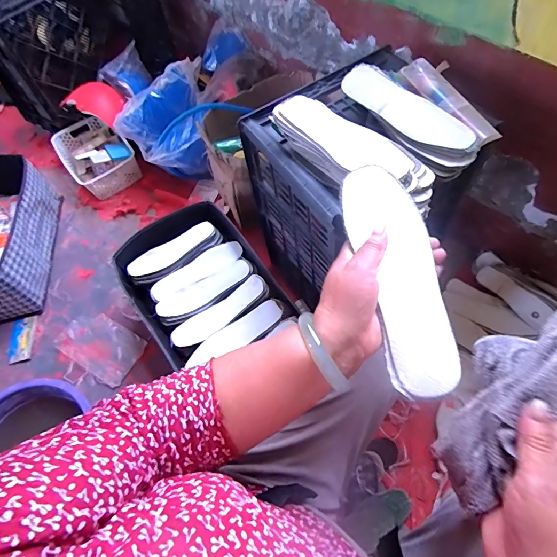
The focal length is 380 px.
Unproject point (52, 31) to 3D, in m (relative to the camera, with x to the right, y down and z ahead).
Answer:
(-0.743, -0.814, 1.256)

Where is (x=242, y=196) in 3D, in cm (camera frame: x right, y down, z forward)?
(-9.0, -21.1, 96.4)

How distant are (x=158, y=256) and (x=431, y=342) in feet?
2.498

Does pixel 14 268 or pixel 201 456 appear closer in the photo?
pixel 201 456

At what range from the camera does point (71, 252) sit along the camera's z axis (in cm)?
116.8

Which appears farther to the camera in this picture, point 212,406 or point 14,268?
point 14,268

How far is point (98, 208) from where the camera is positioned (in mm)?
1237

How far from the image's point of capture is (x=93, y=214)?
123.3cm

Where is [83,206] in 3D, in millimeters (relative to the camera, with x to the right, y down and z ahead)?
(-625, -234, 1238)

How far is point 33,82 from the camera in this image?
1187 mm

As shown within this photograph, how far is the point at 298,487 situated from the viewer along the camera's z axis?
43.4 cm

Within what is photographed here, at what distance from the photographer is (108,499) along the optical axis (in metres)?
0.256

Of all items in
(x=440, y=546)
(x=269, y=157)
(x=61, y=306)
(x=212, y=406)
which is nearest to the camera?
(x=212, y=406)

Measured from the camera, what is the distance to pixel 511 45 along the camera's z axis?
23.79 inches

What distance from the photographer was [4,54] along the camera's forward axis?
43.80 inches

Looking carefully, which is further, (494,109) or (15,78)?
(15,78)

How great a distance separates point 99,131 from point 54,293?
23.61 inches

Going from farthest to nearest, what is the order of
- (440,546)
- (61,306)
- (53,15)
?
(53,15) > (61,306) > (440,546)

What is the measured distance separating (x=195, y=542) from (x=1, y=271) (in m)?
0.921

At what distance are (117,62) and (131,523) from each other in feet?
4.422

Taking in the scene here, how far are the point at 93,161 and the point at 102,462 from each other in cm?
114.3

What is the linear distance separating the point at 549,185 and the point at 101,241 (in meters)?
1.156

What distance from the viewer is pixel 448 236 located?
932 mm
